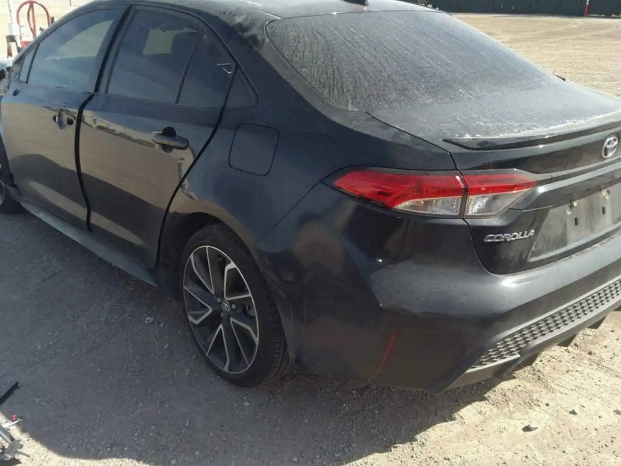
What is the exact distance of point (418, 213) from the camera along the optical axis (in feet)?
7.43

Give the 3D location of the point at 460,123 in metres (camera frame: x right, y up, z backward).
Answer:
(0.57, 0.42, -2.46)

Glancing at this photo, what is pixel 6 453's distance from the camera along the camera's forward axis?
2.56 metres

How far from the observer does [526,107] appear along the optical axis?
8.82ft

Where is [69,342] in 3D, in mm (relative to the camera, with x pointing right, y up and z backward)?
(-1290, -584, -3431)

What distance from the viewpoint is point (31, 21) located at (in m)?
10.1

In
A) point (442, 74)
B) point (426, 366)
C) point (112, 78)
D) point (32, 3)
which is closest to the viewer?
point (426, 366)

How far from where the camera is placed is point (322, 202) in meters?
2.39

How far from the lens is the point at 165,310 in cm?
378

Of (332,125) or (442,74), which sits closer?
(332,125)

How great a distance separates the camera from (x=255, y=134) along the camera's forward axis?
266cm

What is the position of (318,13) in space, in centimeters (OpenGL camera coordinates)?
(4, 107, -314)

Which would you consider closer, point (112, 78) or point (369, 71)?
point (369, 71)

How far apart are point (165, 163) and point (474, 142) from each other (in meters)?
1.48

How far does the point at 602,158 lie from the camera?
2608mm

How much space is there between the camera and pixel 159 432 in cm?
278

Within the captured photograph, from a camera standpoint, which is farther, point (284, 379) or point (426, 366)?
point (284, 379)

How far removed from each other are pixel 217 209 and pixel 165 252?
1.98ft

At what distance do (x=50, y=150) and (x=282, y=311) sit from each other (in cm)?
224

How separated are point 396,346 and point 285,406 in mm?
822

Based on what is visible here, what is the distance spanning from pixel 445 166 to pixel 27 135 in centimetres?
314

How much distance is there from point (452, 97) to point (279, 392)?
155 cm

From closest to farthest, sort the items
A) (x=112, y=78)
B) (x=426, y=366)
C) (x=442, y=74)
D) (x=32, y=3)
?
(x=426, y=366)
(x=442, y=74)
(x=112, y=78)
(x=32, y=3)
